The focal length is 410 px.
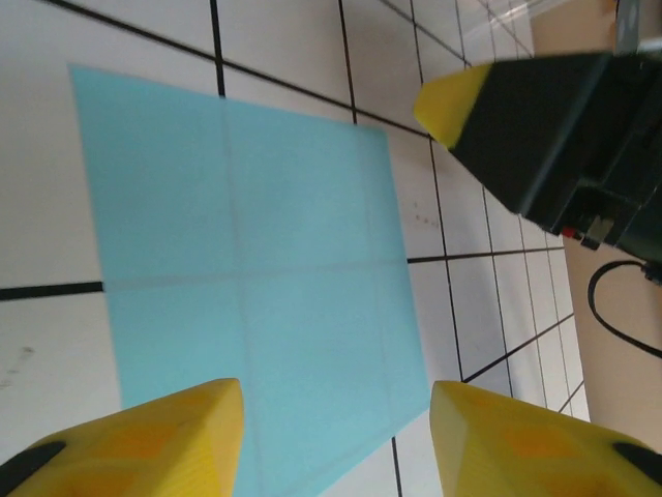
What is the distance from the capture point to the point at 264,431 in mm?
181

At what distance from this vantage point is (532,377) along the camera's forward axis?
44.4 centimetres

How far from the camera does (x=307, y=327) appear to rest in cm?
20.9

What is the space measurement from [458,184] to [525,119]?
229 mm

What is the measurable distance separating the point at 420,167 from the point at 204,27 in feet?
0.617

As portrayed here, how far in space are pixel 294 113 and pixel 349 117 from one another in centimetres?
4.9

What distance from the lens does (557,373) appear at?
1.684ft

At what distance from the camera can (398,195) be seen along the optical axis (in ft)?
0.947

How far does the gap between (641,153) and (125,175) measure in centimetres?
18.9

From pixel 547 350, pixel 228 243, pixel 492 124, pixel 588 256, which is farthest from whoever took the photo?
pixel 588 256

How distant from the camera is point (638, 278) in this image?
604mm

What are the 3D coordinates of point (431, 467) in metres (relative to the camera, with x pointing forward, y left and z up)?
(0.276, -0.070, -0.147)

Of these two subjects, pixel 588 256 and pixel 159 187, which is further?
pixel 588 256

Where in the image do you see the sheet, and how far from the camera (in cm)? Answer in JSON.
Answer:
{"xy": [248, 280], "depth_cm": 18.6}

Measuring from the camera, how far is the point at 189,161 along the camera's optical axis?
171mm

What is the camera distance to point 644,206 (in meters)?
0.150

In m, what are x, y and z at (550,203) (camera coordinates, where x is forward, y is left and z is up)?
(0.148, -0.081, 0.017)

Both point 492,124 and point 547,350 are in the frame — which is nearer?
point 492,124
